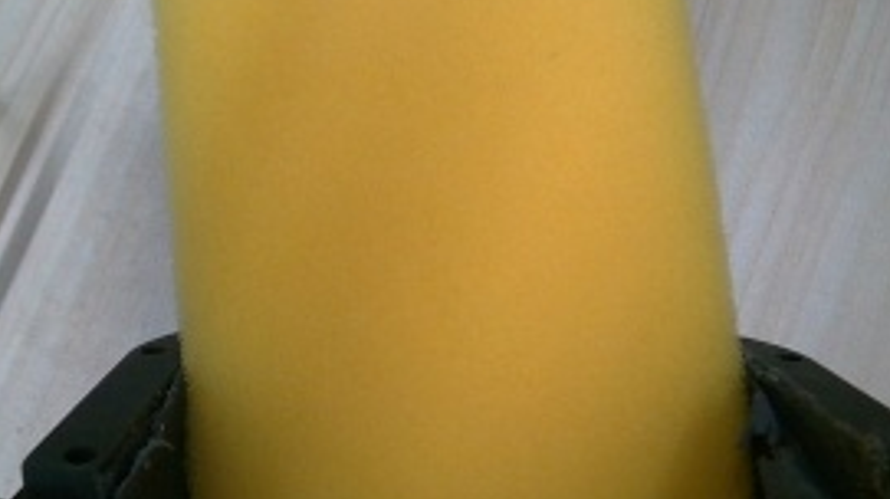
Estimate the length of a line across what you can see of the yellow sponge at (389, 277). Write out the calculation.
Physical span ≈ 6.8 cm
Edges: (181, 293), (721, 253)
Span in pixels = √((721 - 181)² + (293 - 253)²) = 541 px
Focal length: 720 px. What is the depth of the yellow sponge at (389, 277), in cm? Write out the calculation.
Distance from the camera = focal length · physical span / span in pixels = 720 · 6.8 / 541 = 9.0 cm
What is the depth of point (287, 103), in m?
0.086
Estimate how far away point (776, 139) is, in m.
0.161
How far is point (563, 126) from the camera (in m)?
0.086
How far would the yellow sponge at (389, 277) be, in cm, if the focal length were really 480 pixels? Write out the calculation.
Distance from the camera = focal length · physical span / span in pixels = 480 · 6.8 / 541 = 6.0 cm
